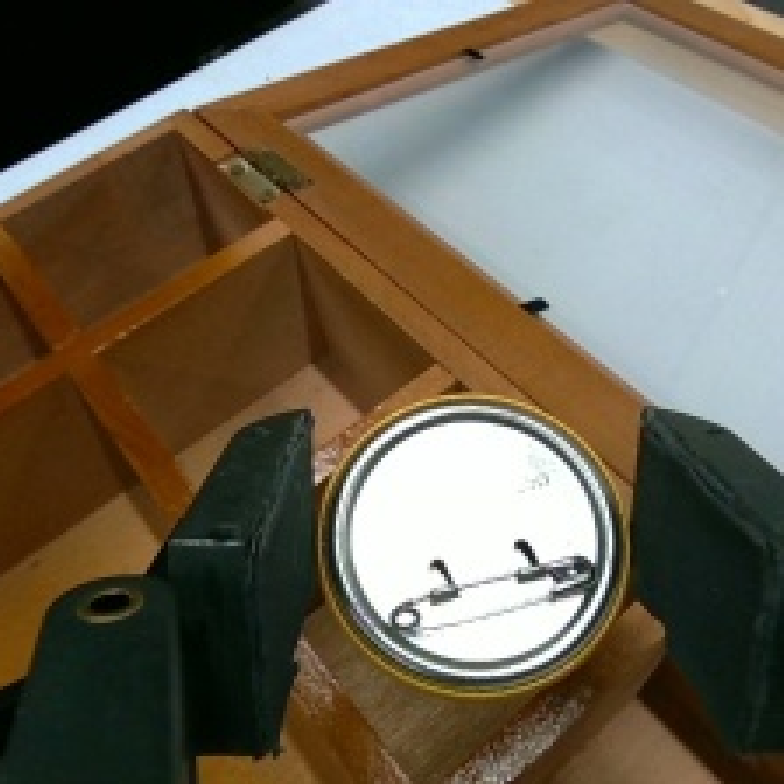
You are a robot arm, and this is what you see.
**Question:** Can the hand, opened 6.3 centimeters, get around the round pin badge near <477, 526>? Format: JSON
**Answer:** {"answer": true}

